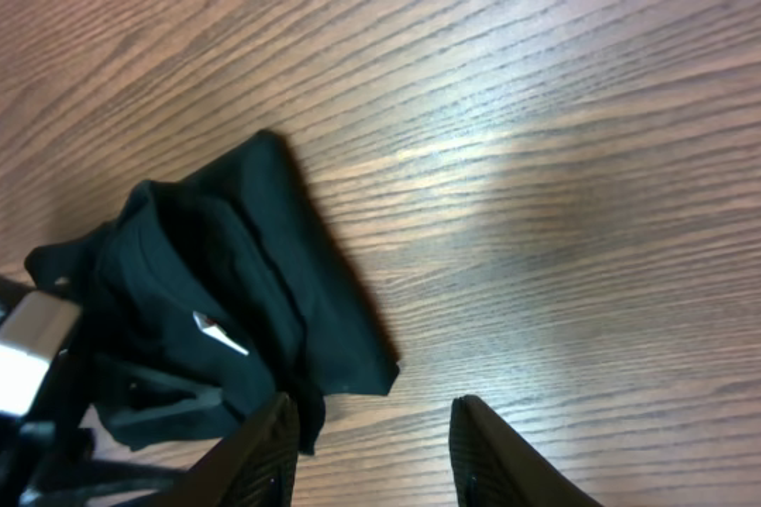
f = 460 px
| required lateral move for the black fabric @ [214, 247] | Left |
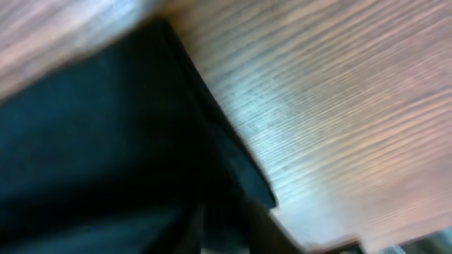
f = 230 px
| required lateral move for the black fabric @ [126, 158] | Left |
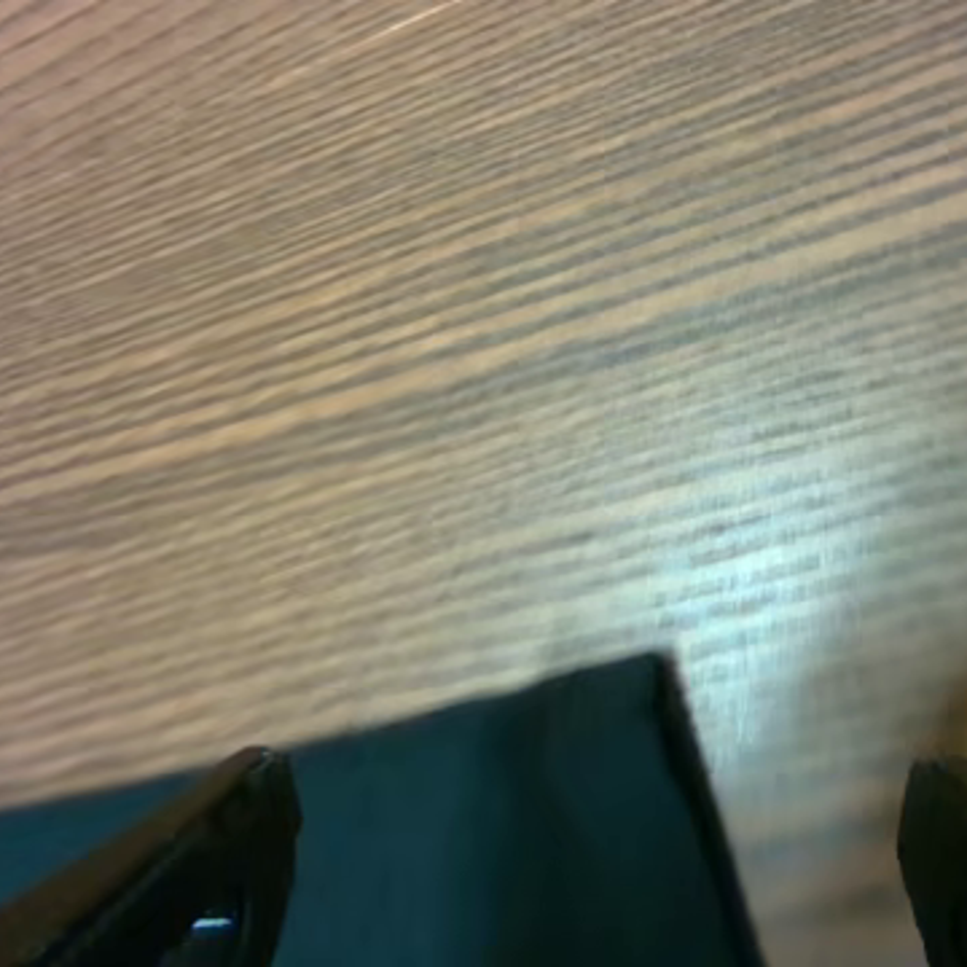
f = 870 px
| required lateral move for the black fabric @ [511, 836] | Left |
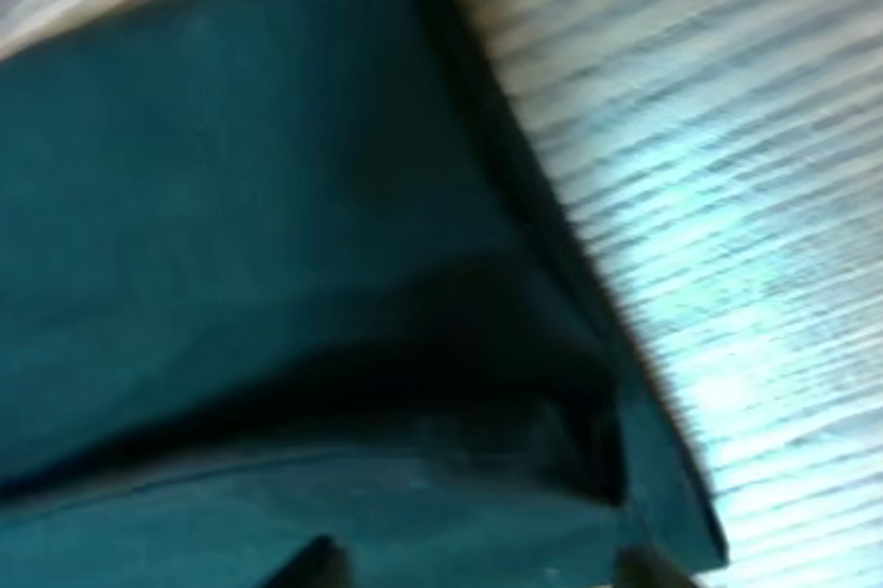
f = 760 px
| required lateral move for the black fabric @ [177, 319] | Left |
